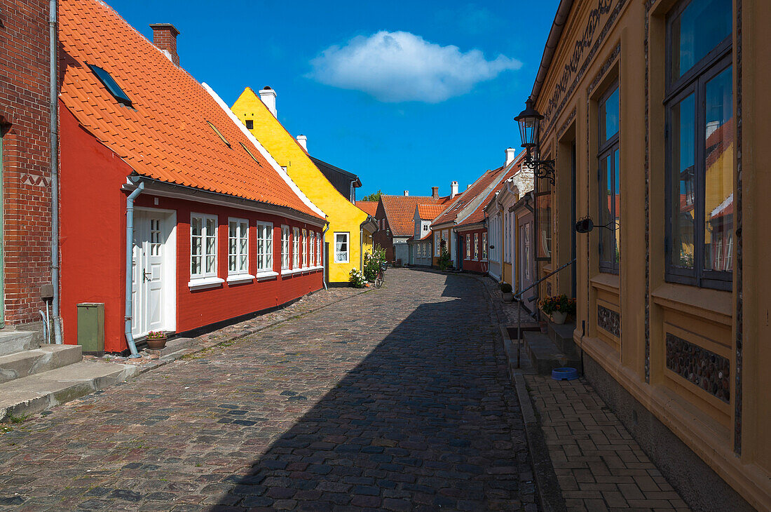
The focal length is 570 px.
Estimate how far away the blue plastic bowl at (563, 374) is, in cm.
680.1
